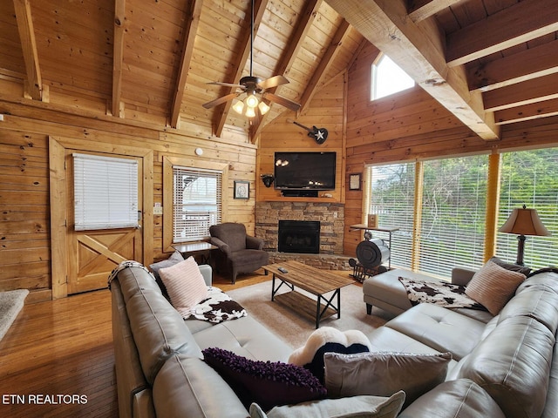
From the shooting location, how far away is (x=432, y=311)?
7.09ft

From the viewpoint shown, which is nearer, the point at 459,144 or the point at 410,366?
the point at 410,366

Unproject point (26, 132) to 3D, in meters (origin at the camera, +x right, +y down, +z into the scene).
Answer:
(-3.28, -0.99, 3.04)

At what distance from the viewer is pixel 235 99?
14.8ft

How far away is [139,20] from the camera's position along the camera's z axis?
3.05 metres

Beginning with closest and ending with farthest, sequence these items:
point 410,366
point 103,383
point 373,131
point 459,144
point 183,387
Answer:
point 183,387 → point 410,366 → point 103,383 → point 459,144 → point 373,131

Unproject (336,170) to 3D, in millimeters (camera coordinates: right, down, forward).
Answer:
(1236, -840, 5070)

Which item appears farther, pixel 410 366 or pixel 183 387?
pixel 410 366

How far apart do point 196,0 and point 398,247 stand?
491 centimetres

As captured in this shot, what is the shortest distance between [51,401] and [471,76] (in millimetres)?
4190

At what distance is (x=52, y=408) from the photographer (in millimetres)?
1613

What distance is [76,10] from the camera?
2.79 metres

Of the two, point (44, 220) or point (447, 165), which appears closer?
point (44, 220)

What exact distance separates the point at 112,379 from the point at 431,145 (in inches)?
200

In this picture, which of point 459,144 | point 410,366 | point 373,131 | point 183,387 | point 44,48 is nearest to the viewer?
point 183,387

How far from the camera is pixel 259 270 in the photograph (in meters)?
4.67

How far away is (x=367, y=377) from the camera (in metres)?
0.89

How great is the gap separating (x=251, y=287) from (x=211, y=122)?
326 centimetres

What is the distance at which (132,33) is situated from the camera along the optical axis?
314 centimetres

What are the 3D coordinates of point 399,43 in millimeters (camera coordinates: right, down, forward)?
(695, -956, 1349)

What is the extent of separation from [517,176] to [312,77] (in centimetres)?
379

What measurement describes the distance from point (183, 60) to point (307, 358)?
3989 millimetres

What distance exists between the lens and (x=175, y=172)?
4.26 meters
